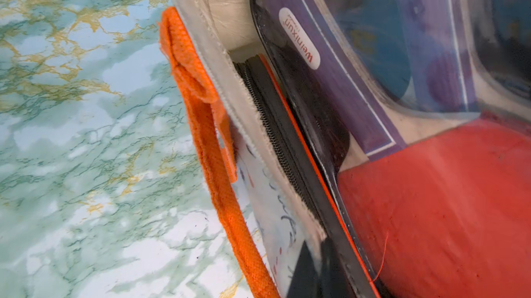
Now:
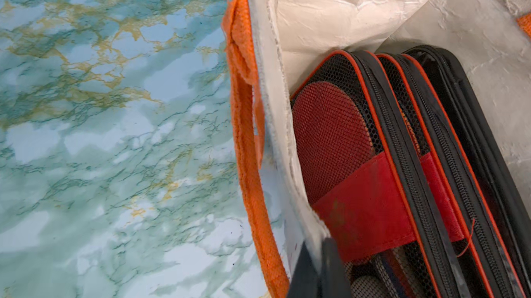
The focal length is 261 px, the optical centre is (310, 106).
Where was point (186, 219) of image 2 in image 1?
[147, 213]
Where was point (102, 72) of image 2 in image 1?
[57, 64]
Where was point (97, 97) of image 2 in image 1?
[51, 90]
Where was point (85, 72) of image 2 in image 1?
[39, 64]
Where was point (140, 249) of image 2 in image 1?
[97, 245]
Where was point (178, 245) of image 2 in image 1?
[138, 240]
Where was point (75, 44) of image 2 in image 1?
[27, 36]
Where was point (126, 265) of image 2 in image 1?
[81, 262]
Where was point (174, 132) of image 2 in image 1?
[135, 124]
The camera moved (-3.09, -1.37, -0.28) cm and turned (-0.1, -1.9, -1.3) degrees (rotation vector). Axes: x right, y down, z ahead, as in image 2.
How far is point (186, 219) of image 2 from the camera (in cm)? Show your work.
In image 1: (147, 213)
Lens distortion: small, but non-square pixels can throw off triangulation
Depth ≈ 28.6 cm
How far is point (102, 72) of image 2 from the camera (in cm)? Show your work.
In image 1: (57, 64)
Lens distortion: small
Without the rotation = (57, 64) rotated by (0.1, 1.9, 1.3) degrees = (74, 59)
Disparity in x = 74 − 102 = -28 px
Pixels from centre = 74 − 310 = -236 px
Depth = (focal length × move right − pixels from centre × move ahead) / disparity = (261 × (-3.09) − (-236) × (-0.28)) / (-28) = (-806.49 − 66.08) / (-28) = -872.57 / (-28) = 31.2 cm
